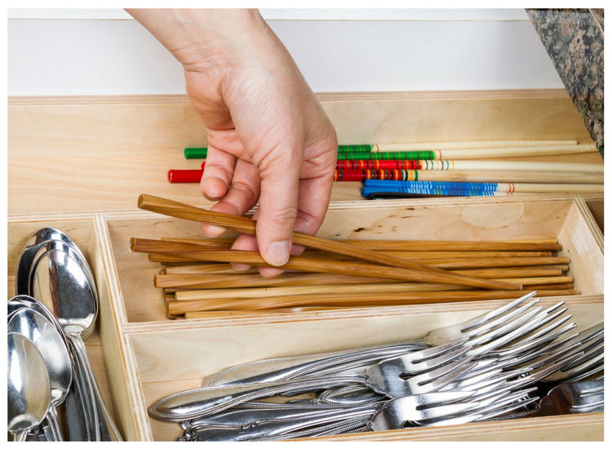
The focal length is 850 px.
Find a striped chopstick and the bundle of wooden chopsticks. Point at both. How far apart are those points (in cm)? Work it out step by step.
Striped chopstick: at (426, 147), depth ~ 53.1 cm
Bundle of wooden chopsticks: at (342, 269), depth ~ 42.6 cm
Difference in the image plane ~ 9.1 cm
Depth difference = 53.1 - 42.6 = 10.5 cm
Total distance = sqrt(difference in the image plane**2 + depth difference**2) = sqrt(9.1**2 + 10.5**2) = 13.9 cm
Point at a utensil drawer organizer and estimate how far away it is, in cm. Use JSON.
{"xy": [228, 343], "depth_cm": 40.6}
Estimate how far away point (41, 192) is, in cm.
46.9
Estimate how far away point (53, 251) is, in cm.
41.9
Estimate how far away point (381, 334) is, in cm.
42.3
